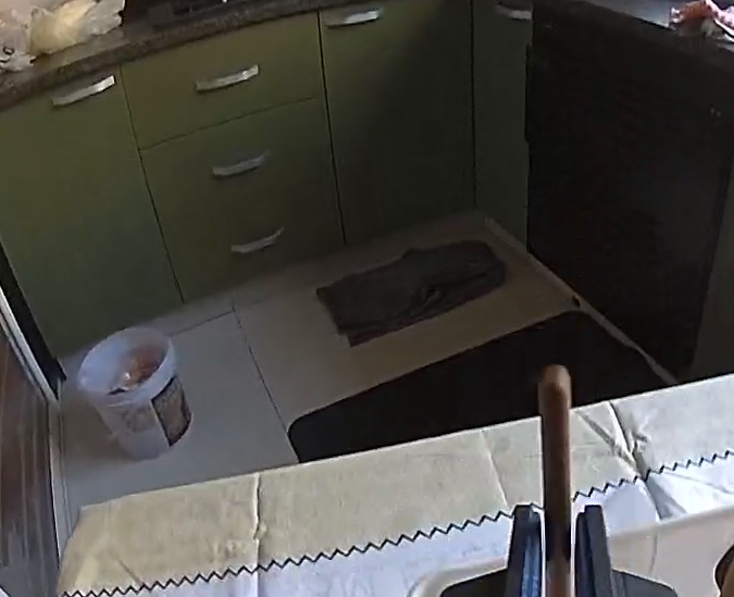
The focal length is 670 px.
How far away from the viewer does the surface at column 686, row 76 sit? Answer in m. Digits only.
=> 0.97
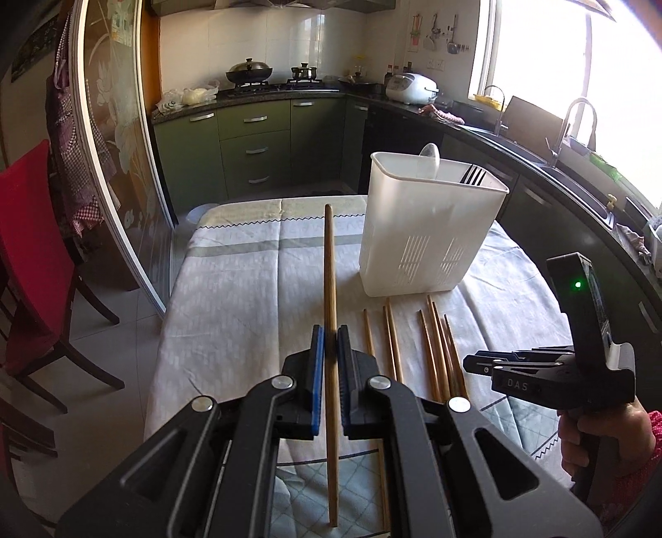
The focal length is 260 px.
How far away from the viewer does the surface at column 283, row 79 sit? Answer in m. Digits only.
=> 1.60
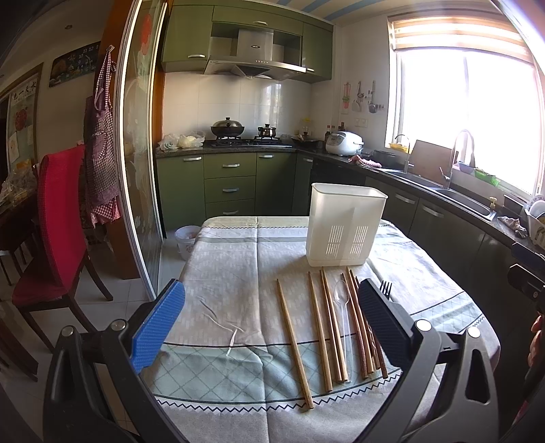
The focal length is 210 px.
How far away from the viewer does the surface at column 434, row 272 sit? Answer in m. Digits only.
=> 0.38
